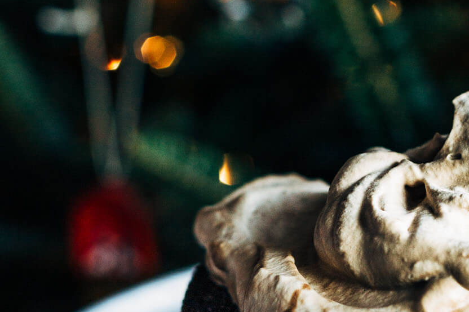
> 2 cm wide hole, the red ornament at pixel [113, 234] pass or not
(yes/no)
no
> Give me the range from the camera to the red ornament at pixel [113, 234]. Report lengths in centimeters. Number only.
56.4
